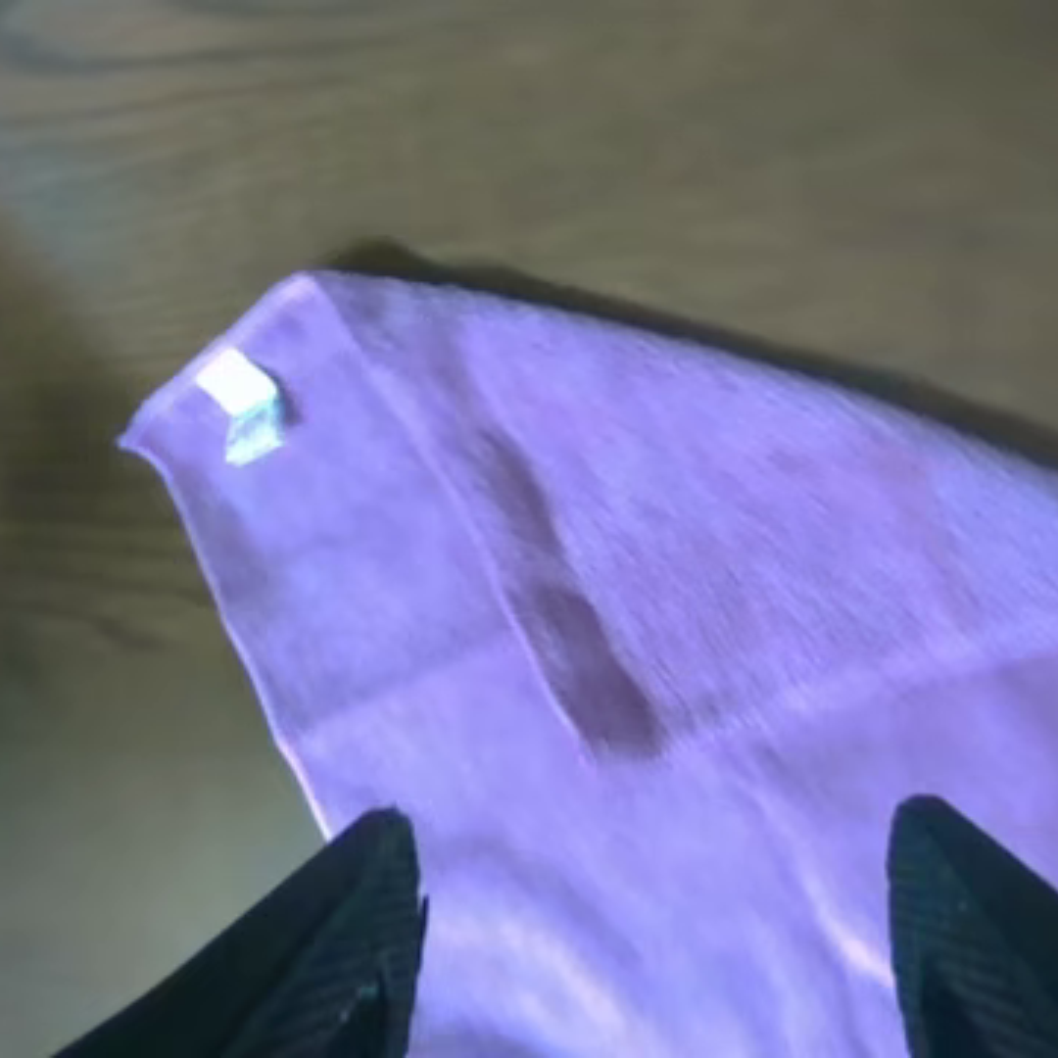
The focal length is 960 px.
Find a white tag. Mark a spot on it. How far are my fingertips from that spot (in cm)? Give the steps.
Where the fingertips would meet: pixel (633, 875), depth ≈ 9.5 cm
White tag: pixel (236, 383), depth ≈ 32.0 cm
Forward = object depth − fingertip depth = 32.0 − 9.5 = 22.5 cm
Right of the fingertips ≈ -13.4 cm
Down from the fingertips ≈ -8.2 cm
Straight-line distance = √(forward² + right² + down²) = √(22.5² + (-13.4)² + (-8.2)²) = 27.4 cm
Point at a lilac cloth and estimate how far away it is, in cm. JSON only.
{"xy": [659, 606], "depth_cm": 28.1}
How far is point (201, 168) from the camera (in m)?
0.34
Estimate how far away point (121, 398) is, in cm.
35.4
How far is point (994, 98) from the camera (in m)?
0.26
